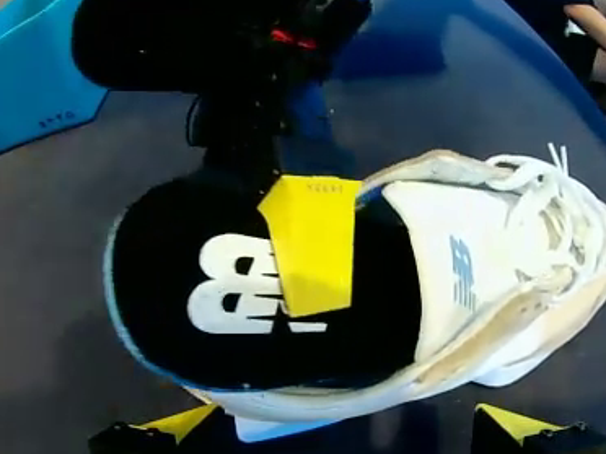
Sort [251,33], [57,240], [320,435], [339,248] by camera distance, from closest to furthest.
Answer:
1. [339,248]
2. [251,33]
3. [320,435]
4. [57,240]

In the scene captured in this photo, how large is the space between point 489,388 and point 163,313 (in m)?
0.188

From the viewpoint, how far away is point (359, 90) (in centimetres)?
30.9

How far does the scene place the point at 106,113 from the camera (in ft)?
1.002

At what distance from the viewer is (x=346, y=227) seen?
3.79 inches

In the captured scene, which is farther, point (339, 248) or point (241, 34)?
point (241, 34)

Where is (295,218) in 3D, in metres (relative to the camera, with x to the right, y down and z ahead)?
(-0.002, -0.002, 0.093)

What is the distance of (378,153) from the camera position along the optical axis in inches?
10.44

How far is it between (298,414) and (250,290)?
45 mm

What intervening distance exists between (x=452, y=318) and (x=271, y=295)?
0.054 metres

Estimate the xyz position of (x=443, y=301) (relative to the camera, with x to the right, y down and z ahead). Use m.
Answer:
(0.042, 0.022, 0.094)

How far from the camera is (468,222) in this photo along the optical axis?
0.111 meters

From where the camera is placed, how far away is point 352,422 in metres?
0.164

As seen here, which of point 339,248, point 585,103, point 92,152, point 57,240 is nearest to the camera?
point 339,248

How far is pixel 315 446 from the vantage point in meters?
0.158

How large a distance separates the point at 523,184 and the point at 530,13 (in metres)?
1.183

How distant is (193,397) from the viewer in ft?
0.563

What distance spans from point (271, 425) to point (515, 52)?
54.5cm

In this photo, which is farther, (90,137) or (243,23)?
(90,137)

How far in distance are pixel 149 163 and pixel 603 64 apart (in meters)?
1.196

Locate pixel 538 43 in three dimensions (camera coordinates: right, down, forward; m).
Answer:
(0.383, -0.343, 0.432)

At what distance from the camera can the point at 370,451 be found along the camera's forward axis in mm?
155

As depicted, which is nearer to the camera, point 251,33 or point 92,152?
point 251,33
